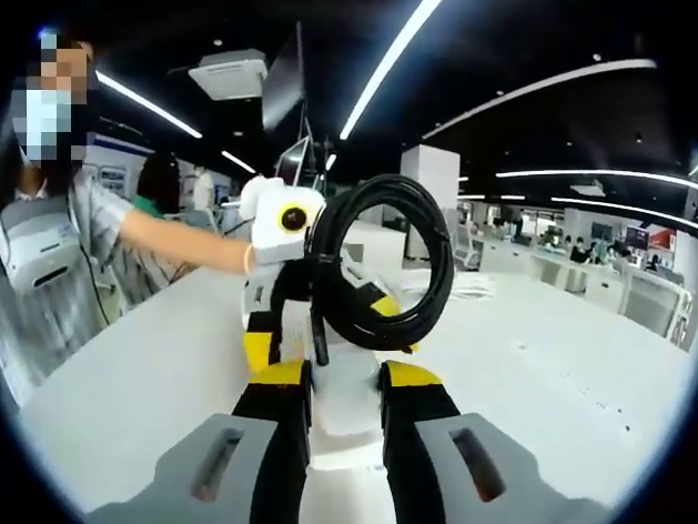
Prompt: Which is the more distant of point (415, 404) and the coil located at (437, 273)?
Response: the coil located at (437, 273)

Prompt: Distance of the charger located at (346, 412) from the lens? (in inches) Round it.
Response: 4 inches

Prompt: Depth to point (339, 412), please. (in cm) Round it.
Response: 10 centimetres

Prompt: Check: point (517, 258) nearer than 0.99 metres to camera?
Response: no

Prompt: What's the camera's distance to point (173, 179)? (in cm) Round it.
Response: 74 centimetres

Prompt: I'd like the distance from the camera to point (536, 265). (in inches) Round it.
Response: 75 inches

